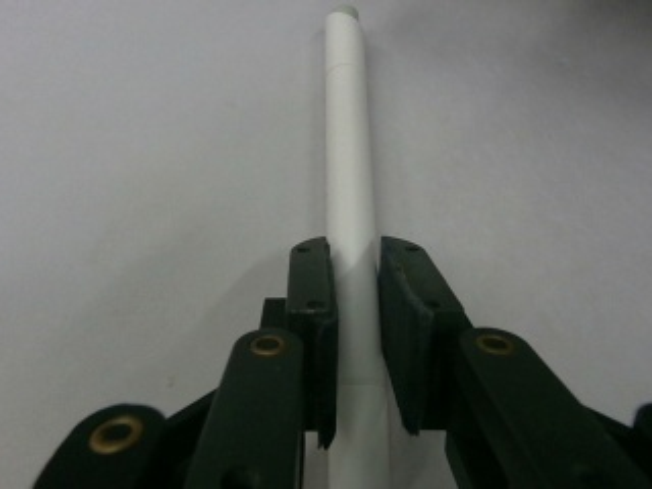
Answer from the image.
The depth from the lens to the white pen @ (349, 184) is 3.9 inches.
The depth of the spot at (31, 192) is 5.1 inches.
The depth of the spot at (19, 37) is 6.3 inches.
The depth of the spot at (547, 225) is 4.9 inches.
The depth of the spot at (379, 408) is 3.2 inches.
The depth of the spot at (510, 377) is 2.3 inches.
